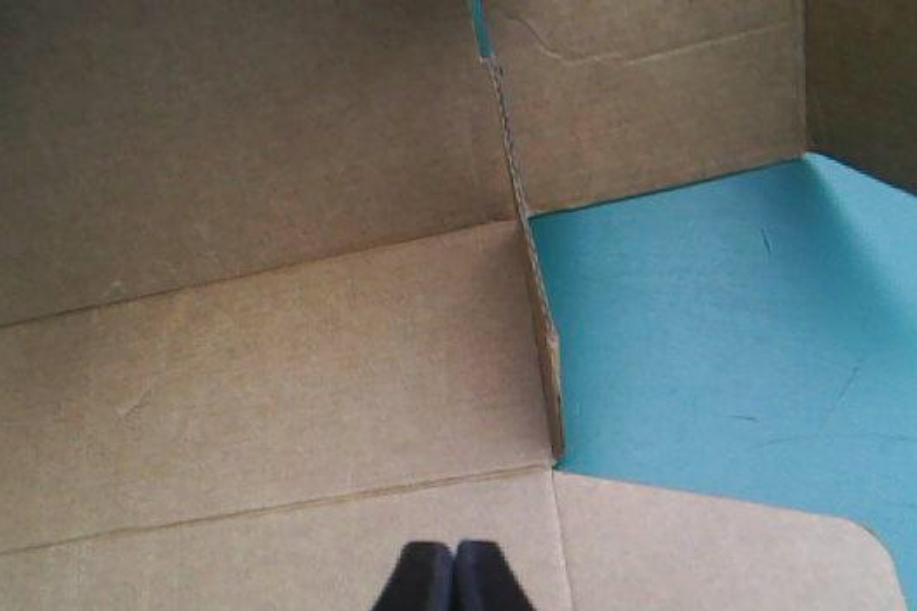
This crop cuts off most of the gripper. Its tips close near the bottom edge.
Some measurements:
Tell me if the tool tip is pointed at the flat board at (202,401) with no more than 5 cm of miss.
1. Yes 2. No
2
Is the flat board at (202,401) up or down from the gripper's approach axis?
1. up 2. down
2
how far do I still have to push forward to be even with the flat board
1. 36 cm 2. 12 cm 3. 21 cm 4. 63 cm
3
